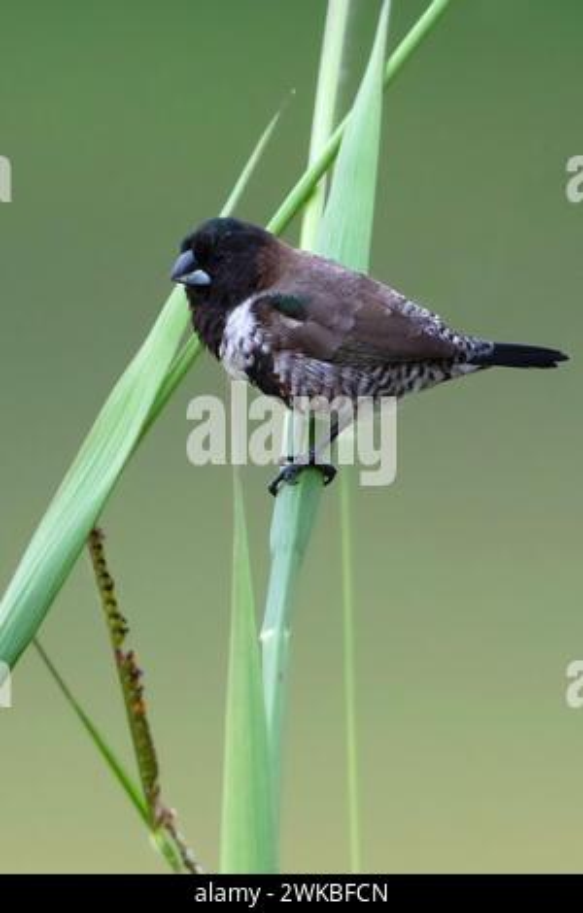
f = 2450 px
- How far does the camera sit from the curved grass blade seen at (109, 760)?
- The depth is 49.8 cm.
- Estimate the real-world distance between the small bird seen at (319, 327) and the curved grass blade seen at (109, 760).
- Looks like 19.9 cm.
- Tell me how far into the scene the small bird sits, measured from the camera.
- That's 66.6 cm.
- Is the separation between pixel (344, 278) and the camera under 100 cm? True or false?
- true
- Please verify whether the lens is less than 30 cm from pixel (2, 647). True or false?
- false
